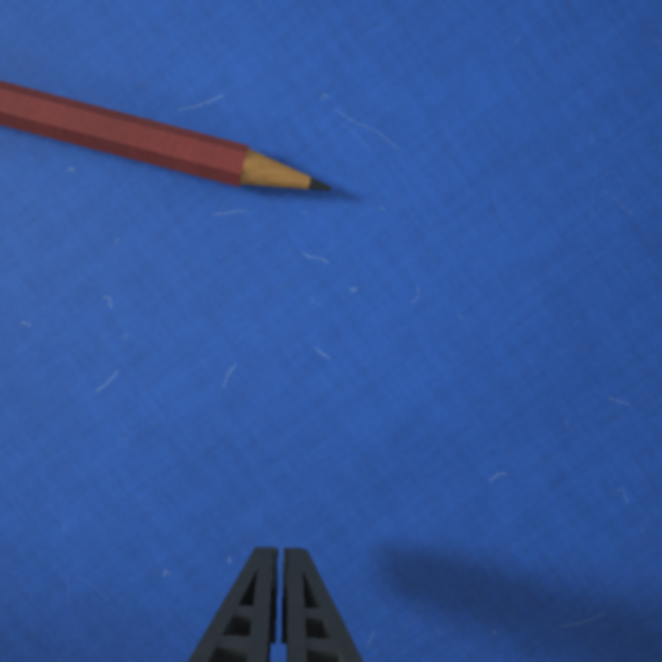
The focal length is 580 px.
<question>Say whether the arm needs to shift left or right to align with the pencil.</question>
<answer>left</answer>
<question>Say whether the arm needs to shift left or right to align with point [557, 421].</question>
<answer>right</answer>
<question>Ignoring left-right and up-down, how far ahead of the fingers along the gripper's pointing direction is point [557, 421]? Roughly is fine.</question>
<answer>2cm</answer>
